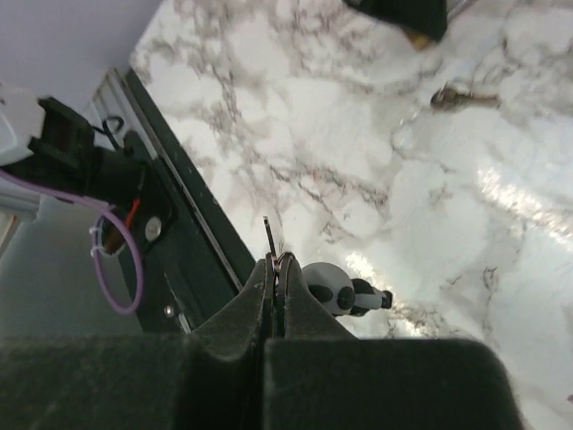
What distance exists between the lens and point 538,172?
0.216 metres

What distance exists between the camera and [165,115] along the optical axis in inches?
20.15

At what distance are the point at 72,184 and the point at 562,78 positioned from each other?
433 millimetres

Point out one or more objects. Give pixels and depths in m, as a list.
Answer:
- key (268, 237): 0.313 m

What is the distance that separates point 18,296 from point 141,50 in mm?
470

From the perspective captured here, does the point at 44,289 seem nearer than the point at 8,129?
No

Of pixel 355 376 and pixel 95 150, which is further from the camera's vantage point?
pixel 95 150

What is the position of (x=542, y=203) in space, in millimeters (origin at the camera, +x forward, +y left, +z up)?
(211, -143, 7)

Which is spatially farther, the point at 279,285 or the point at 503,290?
the point at 503,290

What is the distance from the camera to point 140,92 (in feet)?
1.908

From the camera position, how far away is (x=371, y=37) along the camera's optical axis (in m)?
0.321

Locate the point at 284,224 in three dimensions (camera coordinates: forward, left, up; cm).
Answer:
(33.1, 0.2, -0.8)

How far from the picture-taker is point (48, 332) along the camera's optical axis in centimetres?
56.6

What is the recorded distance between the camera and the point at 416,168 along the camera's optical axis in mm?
266

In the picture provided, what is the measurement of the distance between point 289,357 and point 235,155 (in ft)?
1.232

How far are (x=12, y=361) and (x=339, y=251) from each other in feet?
0.864

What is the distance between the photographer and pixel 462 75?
0.261 meters

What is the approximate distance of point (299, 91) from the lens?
360mm
